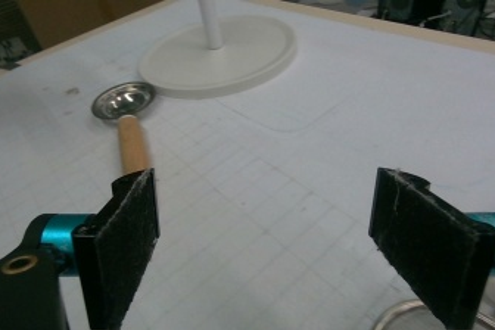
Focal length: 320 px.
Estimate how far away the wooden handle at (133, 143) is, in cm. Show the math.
True span ~ 2.3 cm
Edge pixels: (119, 146), (145, 142)
Apparent span = sqrt((145 - 119)**2 + (146 - 142)**2) = 26 px
Depth = focal length * true span / apparent span = 320 * 2.3 / 26 = 28.3 cm
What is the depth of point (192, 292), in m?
0.197
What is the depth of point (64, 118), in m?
0.375
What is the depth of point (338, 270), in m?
0.191
